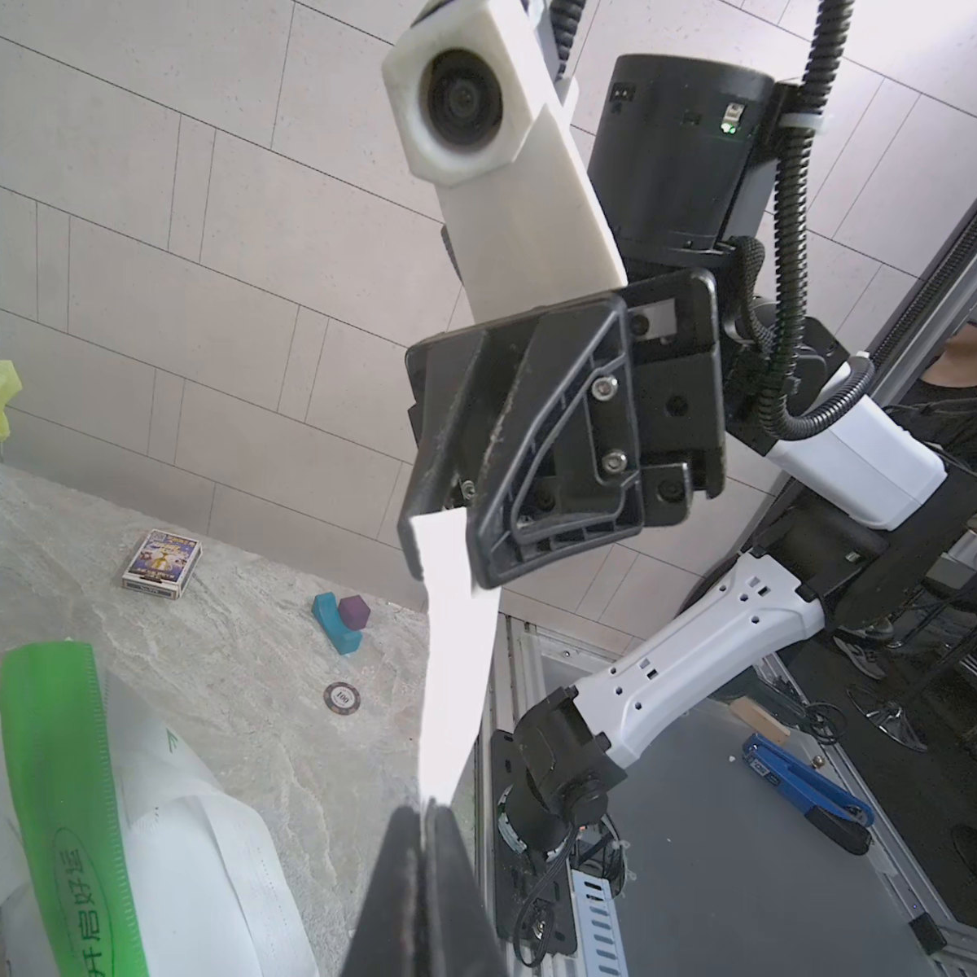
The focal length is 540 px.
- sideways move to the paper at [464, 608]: 0.4 in to the right
